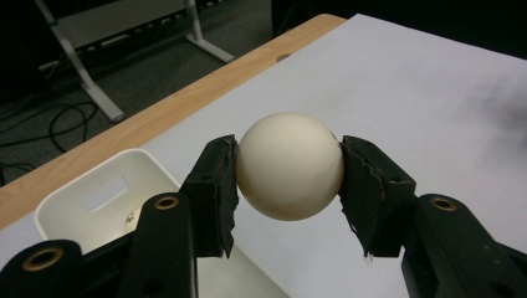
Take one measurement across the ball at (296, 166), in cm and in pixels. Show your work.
True size ≈ 3.8 cm
Edge pixels: (236, 166), (343, 166)
Size in the image = 343 - 236 = 107 px
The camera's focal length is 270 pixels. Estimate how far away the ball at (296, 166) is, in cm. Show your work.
Distance from the camera = focal length * true size / size in the image = 270 * 3.8 / 107 = 9.6 cm
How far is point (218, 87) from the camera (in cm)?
50.7
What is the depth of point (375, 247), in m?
0.078
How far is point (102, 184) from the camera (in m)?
0.247
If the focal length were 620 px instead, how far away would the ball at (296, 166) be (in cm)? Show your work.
Distance from the camera = focal length * true size / size in the image = 620 * 3.8 / 107 = 22.0 cm
